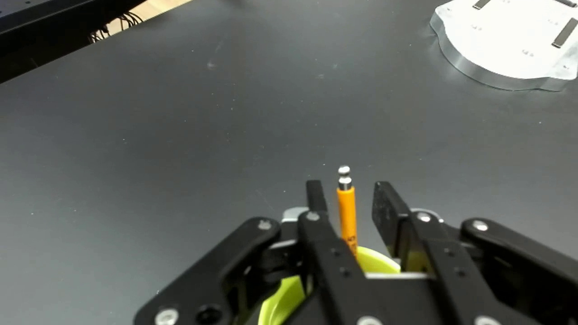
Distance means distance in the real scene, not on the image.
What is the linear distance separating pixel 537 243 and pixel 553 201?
0.262 meters

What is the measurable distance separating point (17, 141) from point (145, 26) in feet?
0.647

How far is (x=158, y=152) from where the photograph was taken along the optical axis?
309 millimetres

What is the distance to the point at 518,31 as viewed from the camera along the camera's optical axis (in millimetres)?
436

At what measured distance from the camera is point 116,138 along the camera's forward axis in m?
0.313

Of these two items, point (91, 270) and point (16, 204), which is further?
point (16, 204)

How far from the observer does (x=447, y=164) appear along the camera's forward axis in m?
0.328

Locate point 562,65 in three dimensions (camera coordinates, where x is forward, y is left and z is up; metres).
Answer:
(0.402, -0.330, 0.120)

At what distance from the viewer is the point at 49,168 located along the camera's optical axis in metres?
0.291

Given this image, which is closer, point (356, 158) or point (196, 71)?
point (356, 158)

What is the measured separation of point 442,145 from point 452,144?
1.1 centimetres

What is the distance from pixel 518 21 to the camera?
0.450 m

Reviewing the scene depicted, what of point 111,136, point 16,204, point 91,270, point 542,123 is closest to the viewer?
point 91,270

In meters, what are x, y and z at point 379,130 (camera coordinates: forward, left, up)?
(0.346, -0.093, 0.035)

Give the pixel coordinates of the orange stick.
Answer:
(346, 210)

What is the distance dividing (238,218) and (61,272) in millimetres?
134

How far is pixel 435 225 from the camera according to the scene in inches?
4.77

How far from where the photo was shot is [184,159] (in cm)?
30.7
